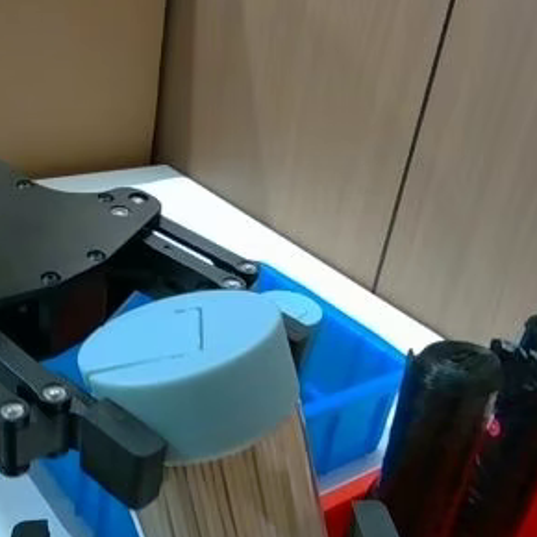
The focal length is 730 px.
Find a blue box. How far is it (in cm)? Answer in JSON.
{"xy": [362, 397], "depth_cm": 45.4}
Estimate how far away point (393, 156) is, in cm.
67.1
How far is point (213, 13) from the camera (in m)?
0.824
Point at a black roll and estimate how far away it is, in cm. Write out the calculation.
Position in the image: (452, 378)
Edge pixels: (390, 438), (469, 463)
Size in pixels = sqrt((469 - 390)^2 + (463 - 438)^2) = 83 px
Physical size: about 3.7 cm
Distance = focal length * physical size / size in pixels = 730 * 3.7 / 83 = 32.5 cm
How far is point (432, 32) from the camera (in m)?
0.611
